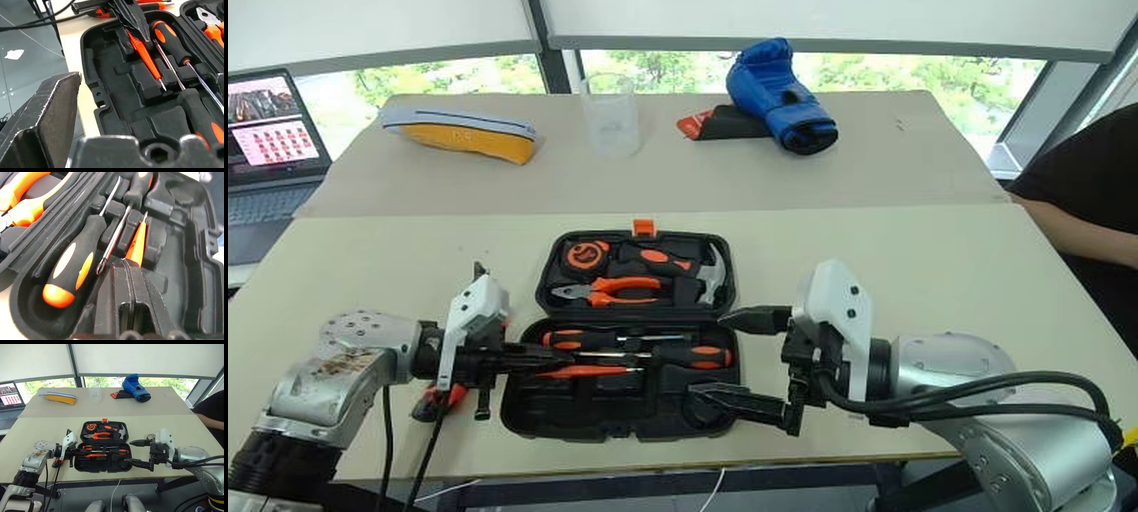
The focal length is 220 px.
Which has the larger depth value, the point at 74,76 or the point at 54,8?
The point at 54,8.
Estimate the true distance between the point at 61,27 and the point at 189,5. No need to be exact.
They're about 0.21 m apart.
Camera-to-point at 89,64 range? No need to be exact.
About 0.27 m.
farther from camera: the point at 173,6 than the point at 61,111? True or false?
True
Determine whether the point at 61,27 or the point at 189,5 is closer to the camera.
The closer one is the point at 189,5.
